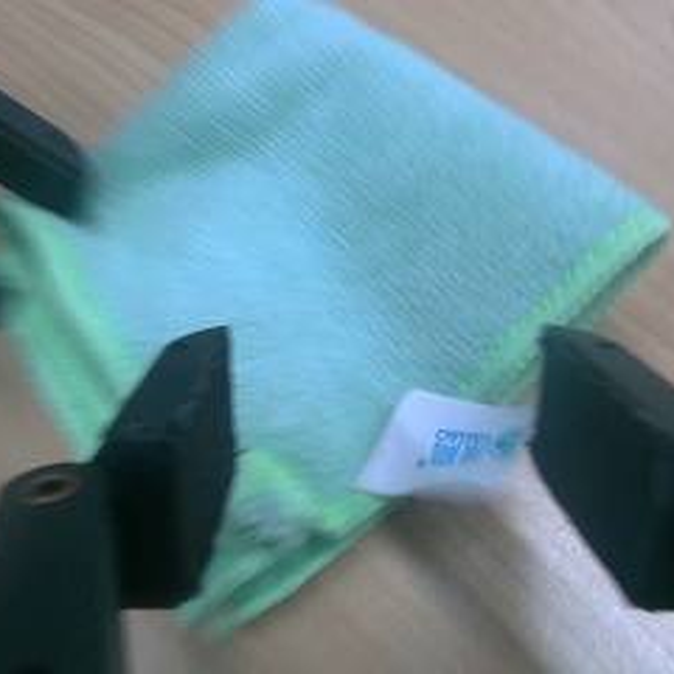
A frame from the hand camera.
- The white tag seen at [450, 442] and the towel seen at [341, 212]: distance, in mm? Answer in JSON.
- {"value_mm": 73}
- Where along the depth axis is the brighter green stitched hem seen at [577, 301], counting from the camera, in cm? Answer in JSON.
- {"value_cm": 12}
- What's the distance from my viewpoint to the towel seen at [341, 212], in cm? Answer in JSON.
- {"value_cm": 16}
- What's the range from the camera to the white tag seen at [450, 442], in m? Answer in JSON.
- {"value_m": 0.11}
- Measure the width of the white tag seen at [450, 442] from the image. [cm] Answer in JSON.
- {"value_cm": 3}
